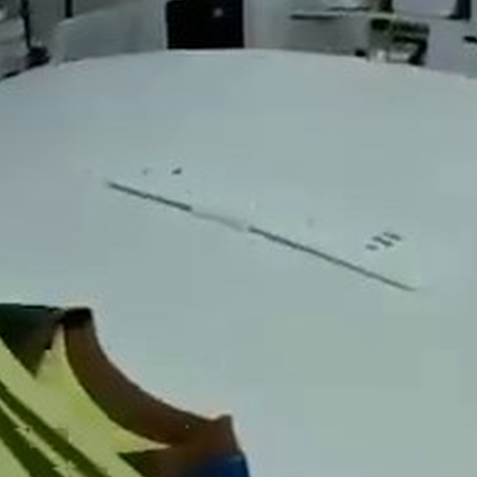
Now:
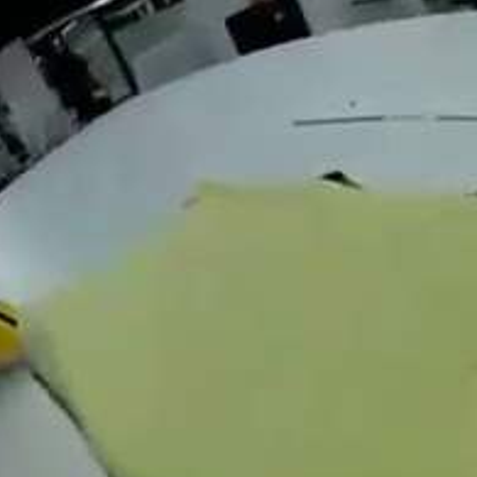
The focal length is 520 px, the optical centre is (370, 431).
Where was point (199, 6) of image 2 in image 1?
out of view
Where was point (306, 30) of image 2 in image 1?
[240, 38]
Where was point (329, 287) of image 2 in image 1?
out of view
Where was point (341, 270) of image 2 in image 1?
out of view
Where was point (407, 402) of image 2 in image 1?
out of view
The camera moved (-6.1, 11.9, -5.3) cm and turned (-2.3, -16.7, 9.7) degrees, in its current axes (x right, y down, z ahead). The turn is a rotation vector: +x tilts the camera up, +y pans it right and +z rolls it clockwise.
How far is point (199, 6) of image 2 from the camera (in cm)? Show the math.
In image 1: out of view, so can't triangulate
Estimated depth ≈ 231.6 cm
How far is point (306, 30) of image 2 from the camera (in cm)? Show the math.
In image 1: (240, 38)
Lens distortion: too large to triangulate
Estimated depth ≈ 217.3 cm
